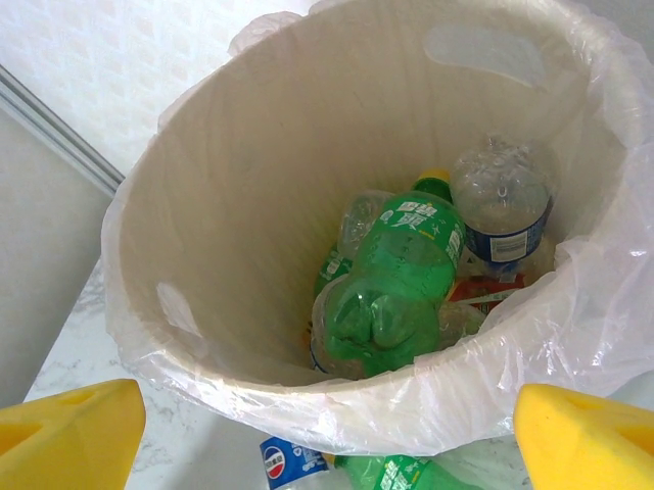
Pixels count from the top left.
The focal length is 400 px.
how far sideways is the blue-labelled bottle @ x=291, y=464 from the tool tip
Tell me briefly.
Around 3.4 centimeters to the left.
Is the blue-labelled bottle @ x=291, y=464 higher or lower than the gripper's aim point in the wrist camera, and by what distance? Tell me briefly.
I'd say 25.4 centimeters down.
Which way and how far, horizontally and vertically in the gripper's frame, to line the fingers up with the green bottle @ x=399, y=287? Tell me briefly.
You'd move 3.5 centimeters to the right and 3.3 centimeters down.
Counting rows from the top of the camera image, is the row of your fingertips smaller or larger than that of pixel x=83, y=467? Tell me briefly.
The row number is smaller for the fingertips.
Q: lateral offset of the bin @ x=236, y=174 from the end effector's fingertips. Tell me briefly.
Just about 7.4 centimeters to the left.
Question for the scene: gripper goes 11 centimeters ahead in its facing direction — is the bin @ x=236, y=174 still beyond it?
Yep
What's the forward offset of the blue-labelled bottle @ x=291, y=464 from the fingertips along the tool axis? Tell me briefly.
Roughly 17.5 centimeters ahead of the tips.
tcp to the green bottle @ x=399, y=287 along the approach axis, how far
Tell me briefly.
That'd be 11.1 centimeters.
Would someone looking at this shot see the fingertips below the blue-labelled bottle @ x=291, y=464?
Nope.
